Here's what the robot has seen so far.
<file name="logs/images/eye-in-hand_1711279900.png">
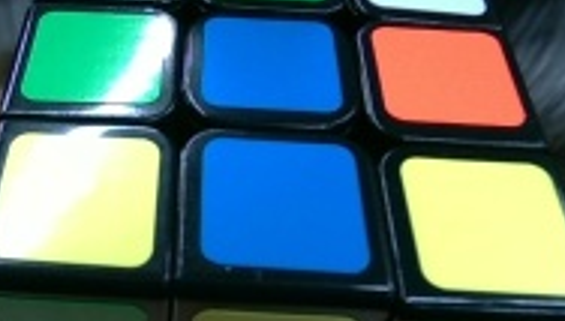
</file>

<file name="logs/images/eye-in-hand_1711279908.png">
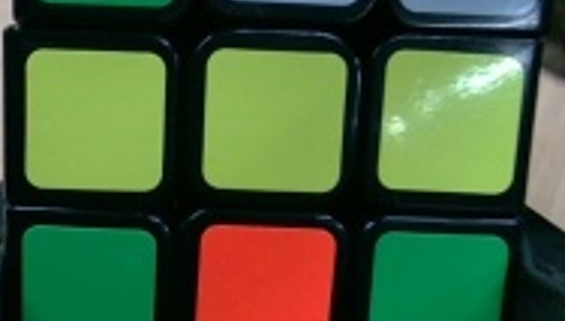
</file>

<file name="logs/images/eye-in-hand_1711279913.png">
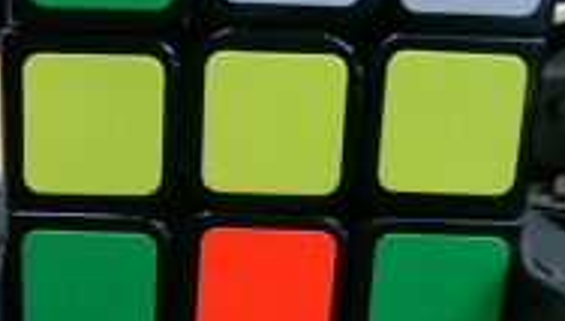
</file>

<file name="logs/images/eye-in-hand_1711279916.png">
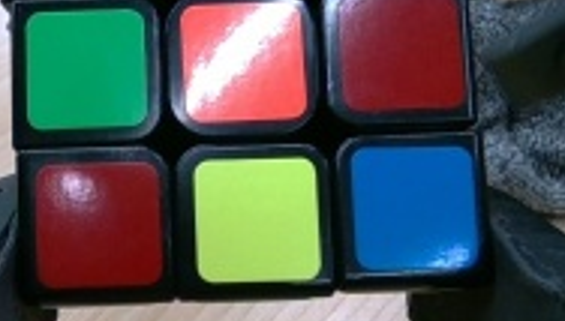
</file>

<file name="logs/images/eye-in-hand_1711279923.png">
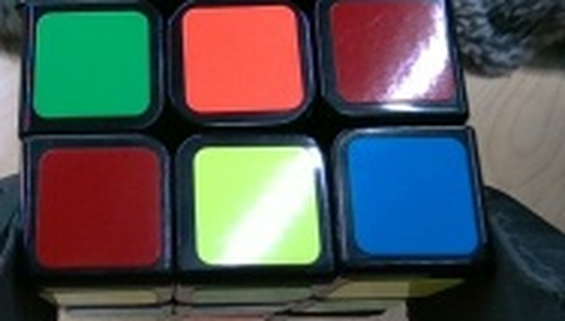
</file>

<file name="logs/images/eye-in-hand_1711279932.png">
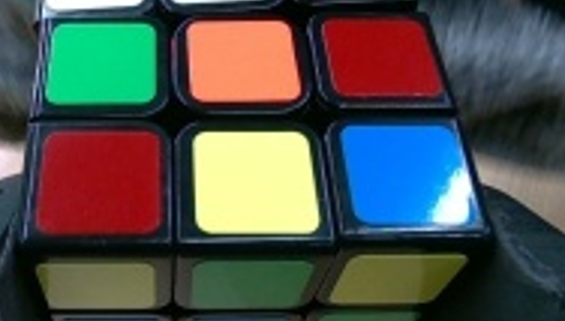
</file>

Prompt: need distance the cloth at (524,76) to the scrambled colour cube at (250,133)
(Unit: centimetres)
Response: 9.1 cm

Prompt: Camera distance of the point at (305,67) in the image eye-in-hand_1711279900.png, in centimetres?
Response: 8.5 cm

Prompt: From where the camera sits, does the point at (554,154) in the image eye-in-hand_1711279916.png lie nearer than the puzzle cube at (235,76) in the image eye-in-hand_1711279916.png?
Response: No

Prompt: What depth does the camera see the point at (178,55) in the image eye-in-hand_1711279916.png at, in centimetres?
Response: 8.6 cm

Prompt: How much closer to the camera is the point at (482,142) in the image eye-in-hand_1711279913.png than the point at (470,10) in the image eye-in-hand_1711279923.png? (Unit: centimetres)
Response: 6.7 cm

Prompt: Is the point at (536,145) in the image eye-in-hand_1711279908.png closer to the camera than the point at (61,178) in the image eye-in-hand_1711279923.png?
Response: No

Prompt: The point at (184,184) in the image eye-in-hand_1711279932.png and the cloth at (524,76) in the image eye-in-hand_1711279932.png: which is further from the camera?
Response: The cloth at (524,76) in the image eye-in-hand_1711279932.png

